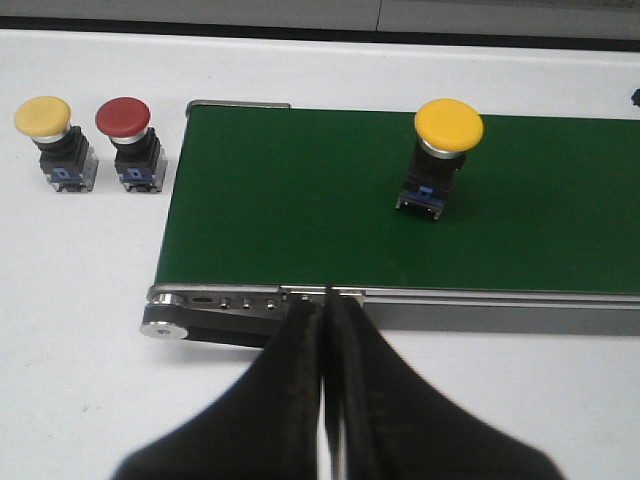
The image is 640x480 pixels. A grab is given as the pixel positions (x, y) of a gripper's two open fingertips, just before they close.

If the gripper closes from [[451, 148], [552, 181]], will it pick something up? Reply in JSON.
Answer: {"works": false, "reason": "finger_hits_object"}

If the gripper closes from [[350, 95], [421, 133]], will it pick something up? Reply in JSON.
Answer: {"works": false, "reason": "finger_hits_object"}

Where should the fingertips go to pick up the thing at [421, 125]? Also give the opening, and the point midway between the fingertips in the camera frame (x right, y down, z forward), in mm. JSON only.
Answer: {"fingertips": [[389, 141], [486, 172]], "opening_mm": 63, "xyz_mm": [73, -40, 309]}

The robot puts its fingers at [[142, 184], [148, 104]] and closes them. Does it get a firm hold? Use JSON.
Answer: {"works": true}

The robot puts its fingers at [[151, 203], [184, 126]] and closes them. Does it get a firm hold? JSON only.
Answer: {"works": false, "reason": "slips"}

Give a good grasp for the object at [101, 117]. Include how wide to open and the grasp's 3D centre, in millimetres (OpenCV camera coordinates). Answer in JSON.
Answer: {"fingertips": [[93, 148], [172, 137]], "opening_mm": 59, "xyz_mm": [-146, -60, 387]}

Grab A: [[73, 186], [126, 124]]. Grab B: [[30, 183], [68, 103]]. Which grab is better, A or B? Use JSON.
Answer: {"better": "B", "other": "misses"}

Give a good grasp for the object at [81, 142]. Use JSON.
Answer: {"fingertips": [[18, 158], [95, 125]]}

